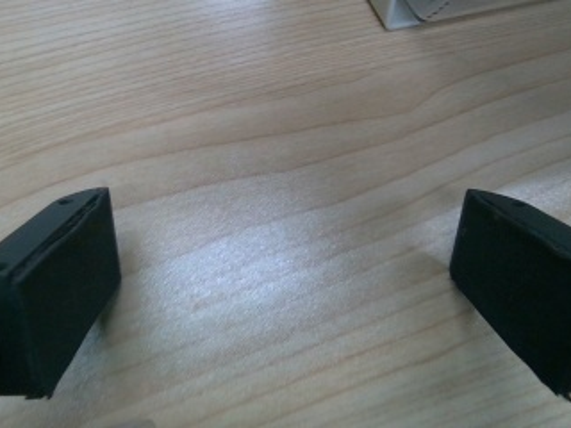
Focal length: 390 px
Question: Compute the depth of point 480,164 in camera coordinates. In inches, please.
Answer: roughly 4.8 inches

Question: Let me know the depth of point 302,230. In inches, please.
Answer: roughly 4.2 inches

Question: Which is the more distant of point 63,352 and point 379,93?
Answer: point 379,93

